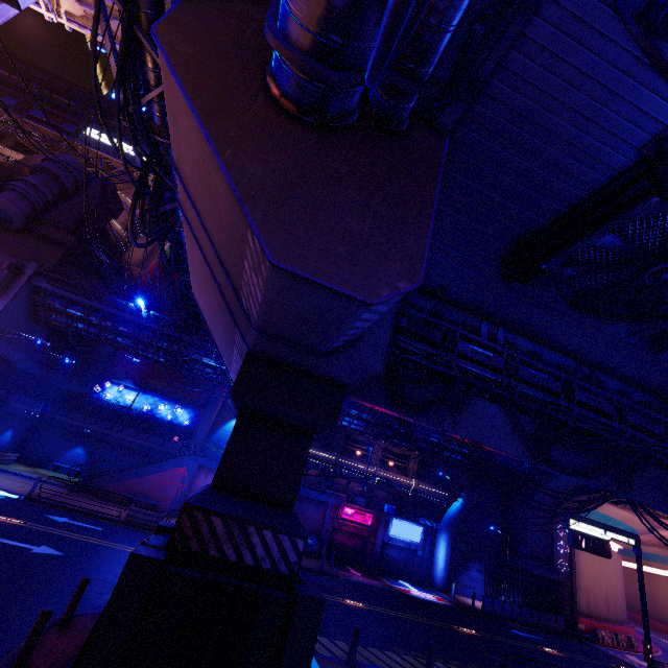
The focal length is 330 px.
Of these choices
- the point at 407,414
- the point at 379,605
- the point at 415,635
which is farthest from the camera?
the point at 379,605

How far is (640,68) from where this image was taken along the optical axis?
19.7 feet

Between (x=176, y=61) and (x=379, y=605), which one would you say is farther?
(x=379, y=605)

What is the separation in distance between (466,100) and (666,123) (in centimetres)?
394

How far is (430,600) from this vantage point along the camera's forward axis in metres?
25.2

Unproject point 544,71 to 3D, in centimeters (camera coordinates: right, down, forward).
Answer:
(403, -503, 639)

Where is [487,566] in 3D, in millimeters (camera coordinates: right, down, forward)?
(14491, 21859, 31438)

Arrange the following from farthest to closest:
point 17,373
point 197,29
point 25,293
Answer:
point 17,373
point 25,293
point 197,29

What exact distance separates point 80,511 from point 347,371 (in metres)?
21.6

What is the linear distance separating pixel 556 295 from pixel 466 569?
31267 millimetres

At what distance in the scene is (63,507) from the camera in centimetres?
1995

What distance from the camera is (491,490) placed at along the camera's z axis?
34.2 metres

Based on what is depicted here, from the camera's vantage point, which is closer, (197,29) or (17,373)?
(197,29)

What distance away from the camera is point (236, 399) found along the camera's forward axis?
862cm

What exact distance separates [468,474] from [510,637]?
17782 mm

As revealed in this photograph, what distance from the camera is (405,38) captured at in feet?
15.7

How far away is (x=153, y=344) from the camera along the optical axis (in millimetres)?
24859

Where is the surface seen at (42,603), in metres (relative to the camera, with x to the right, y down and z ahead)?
(-8.33, 7.71, 9.54)

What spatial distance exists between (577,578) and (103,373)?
54.5 metres

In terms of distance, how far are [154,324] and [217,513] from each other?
2090 cm

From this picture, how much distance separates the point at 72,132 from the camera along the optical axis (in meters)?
48.4

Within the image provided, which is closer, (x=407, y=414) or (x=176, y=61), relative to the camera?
(x=176, y=61)

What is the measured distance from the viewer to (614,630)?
1214 inches
